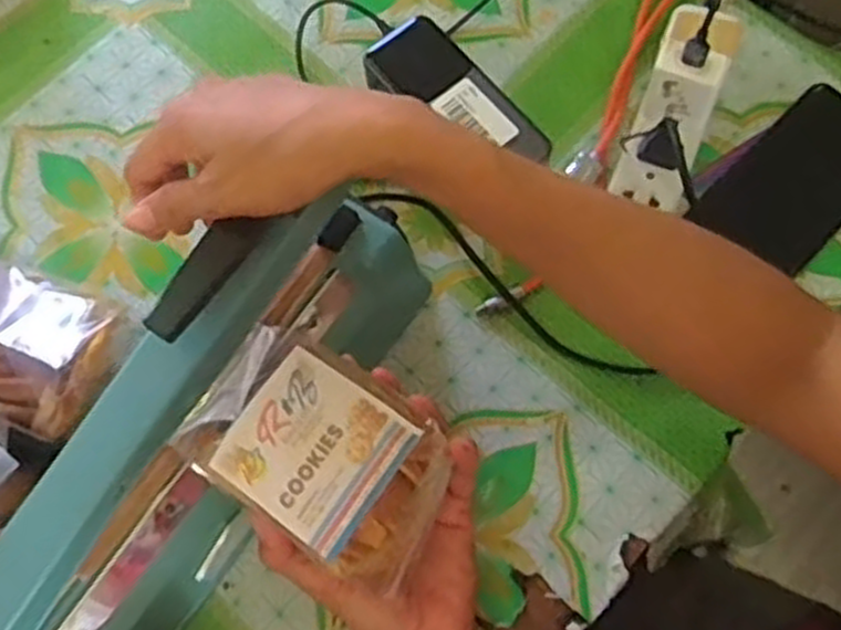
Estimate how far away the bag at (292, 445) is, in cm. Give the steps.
Edges: (211, 384), (424, 540)
True span ≈ 12.4 cm
Span in the image = √((424 − 211)² + (540 − 384)²) = 264 px
Focal length ≈ 870 px
Depth = focal length × true span / span in the image = 870 × 12.4 / 264 = 40.9 cm
